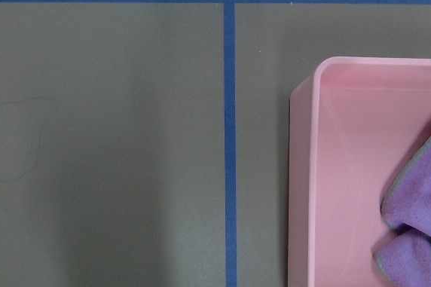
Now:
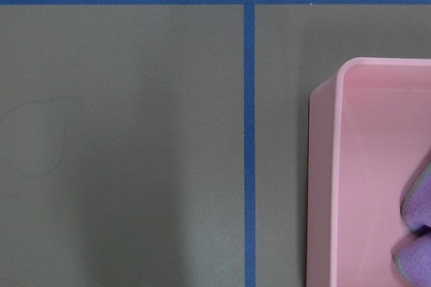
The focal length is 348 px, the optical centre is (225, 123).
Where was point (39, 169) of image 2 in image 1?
[14, 170]
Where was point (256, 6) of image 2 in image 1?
[236, 5]
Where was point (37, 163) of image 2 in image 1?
[12, 165]
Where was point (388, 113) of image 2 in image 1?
[368, 112]
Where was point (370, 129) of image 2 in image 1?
[350, 128]
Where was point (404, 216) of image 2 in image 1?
[384, 215]
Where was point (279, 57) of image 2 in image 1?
[259, 56]
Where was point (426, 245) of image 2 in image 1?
[406, 244]
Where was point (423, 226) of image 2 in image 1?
[403, 224]
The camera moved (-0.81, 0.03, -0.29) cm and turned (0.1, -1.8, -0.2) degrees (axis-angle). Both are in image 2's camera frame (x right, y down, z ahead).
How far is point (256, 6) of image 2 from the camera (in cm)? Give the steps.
Match in image 1: (236, 5)
Lens distortion: small
Without the rotation = (236, 5) rotated by (-0.1, 1.8, 0.2) degrees = (247, 6)
Disparity in x = 247 - 256 = -9 px, too small to triangulate
Estimated depth ≈ 31.9 cm
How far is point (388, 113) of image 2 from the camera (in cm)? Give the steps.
Match in image 1: (368, 112)
Lens distortion: small
Without the rotation = (368, 112) rotated by (-0.1, 1.8, 0.2) degrees = (381, 113)
Disparity in x = 381 - 388 = -7 px, too small to triangulate
Estimated depth ≈ 32.1 cm
